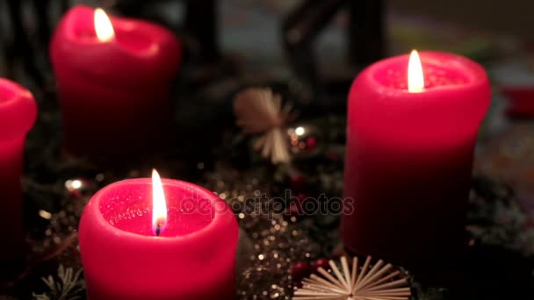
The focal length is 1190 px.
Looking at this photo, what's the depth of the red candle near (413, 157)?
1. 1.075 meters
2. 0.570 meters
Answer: 2. 0.570 meters
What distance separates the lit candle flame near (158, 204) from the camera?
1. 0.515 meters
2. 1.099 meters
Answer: 1. 0.515 meters
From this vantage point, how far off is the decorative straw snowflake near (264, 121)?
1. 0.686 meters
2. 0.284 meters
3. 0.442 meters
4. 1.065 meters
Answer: 1. 0.686 meters
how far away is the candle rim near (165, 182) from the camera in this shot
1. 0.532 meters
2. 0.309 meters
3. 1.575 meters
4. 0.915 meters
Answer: 1. 0.532 meters
